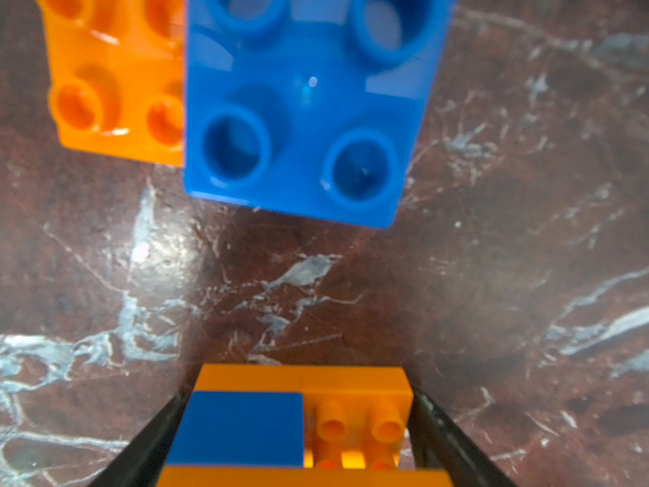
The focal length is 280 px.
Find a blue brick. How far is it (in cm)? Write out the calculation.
Pixel: (238, 429)
Edge pixels: (178, 428), (303, 430)
Span in the image = sqrt((303 - 178)**2 + (430 - 428)**2) = 125 px
Real span ~ 3.1 cm
Distance from the camera = focal length * real span / span in the image = 280 * 3.1 / 125 = 6.9 cm
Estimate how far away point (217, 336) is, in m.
0.086
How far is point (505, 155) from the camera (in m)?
0.067
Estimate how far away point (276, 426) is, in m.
0.070
